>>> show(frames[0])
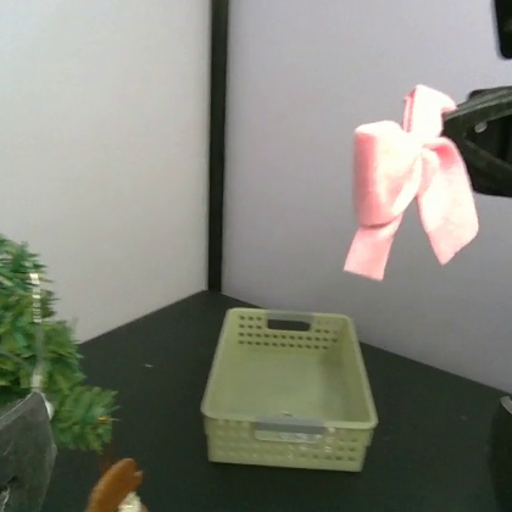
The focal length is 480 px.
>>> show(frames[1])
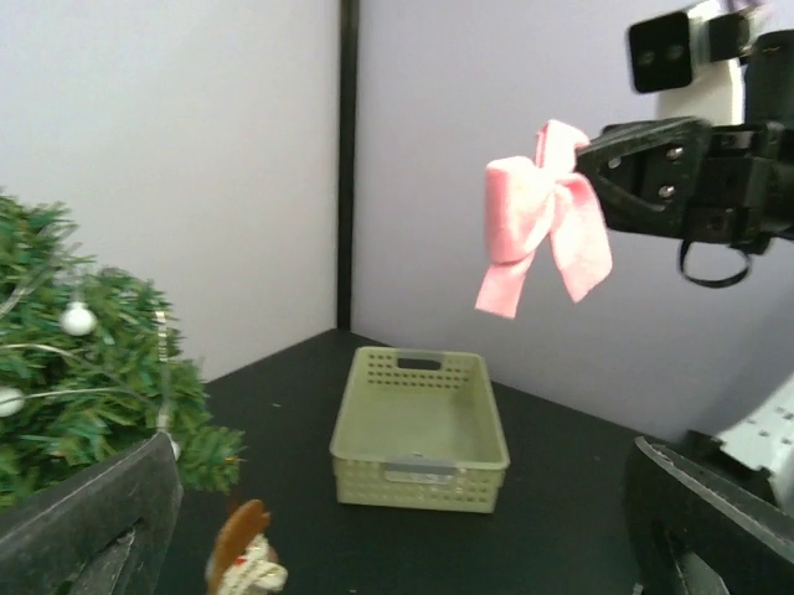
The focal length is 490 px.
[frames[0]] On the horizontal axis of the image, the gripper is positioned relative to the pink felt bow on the left.
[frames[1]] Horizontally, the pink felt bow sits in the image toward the right.
